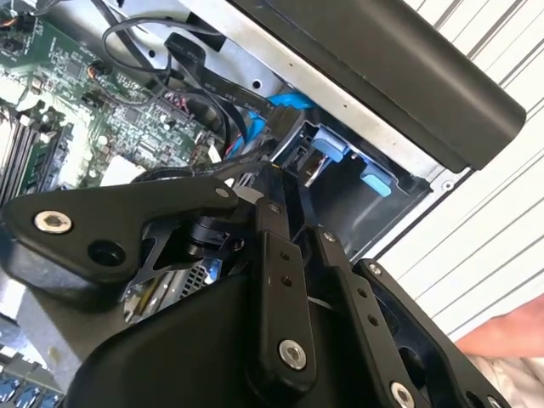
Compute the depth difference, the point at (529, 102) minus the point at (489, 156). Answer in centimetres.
13.4
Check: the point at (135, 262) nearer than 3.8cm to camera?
no
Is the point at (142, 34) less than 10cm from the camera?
no
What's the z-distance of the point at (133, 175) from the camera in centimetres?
33.2
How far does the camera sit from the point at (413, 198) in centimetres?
16.8
